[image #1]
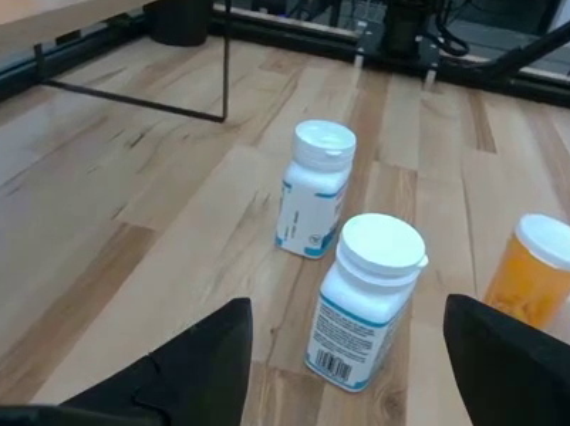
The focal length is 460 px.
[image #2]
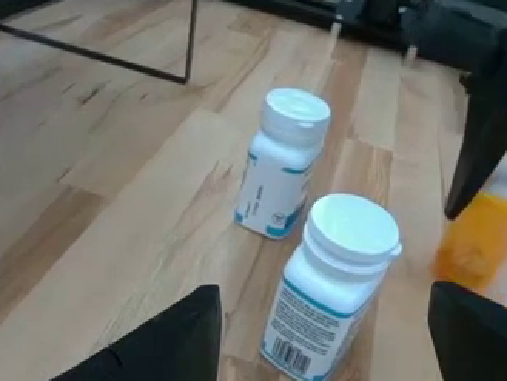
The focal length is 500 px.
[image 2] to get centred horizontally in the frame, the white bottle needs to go left.
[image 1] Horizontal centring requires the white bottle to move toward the left.
